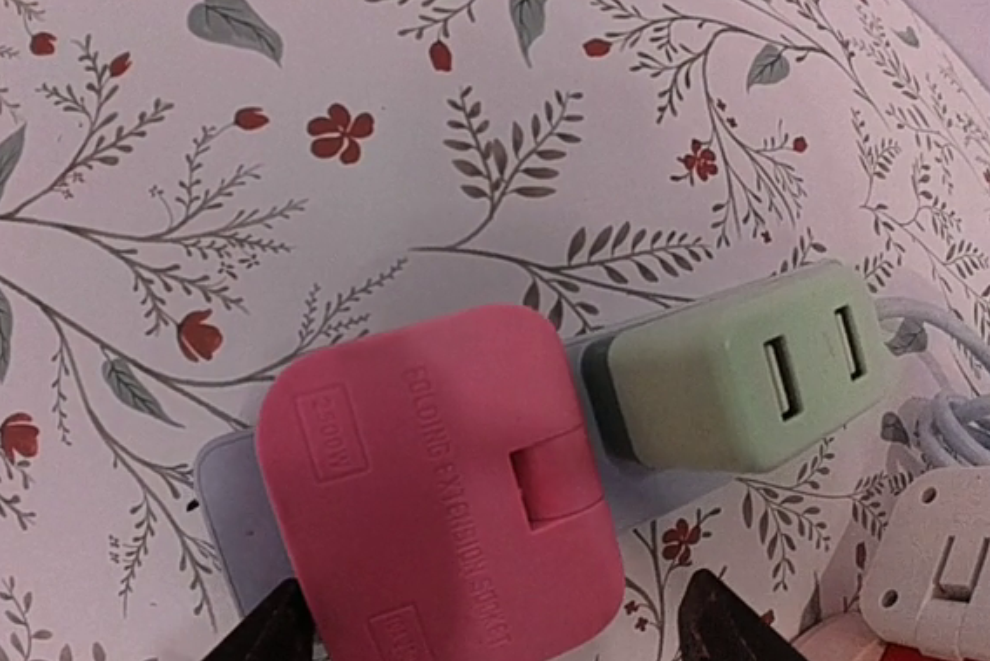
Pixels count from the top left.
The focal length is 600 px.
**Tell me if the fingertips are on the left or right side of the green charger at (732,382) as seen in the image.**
Left.

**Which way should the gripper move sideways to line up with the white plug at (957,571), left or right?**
Right.

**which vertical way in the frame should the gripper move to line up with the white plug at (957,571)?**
Down.

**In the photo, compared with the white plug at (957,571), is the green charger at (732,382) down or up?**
Up.

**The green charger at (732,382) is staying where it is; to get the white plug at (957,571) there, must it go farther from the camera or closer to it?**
Closer.

